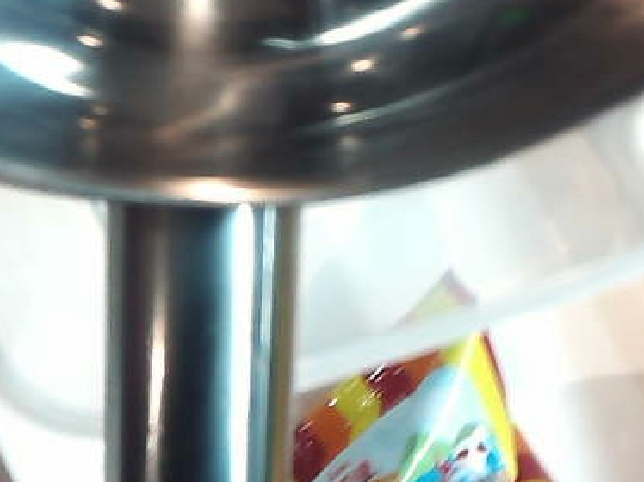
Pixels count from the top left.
[INFO] relative depth the spot at (594, 438) wrt the handle seen at (191, 414): 18.9 cm.
[INFO] estimated depth of the spot at (569, 234): 24.1 cm.
[INFO] farther one between the spot at (303, 18) and the spot at (498, 169): The spot at (498, 169).
[INFO] the spot at (135, 374) distance from the spot at (303, 18): 6.0 cm.
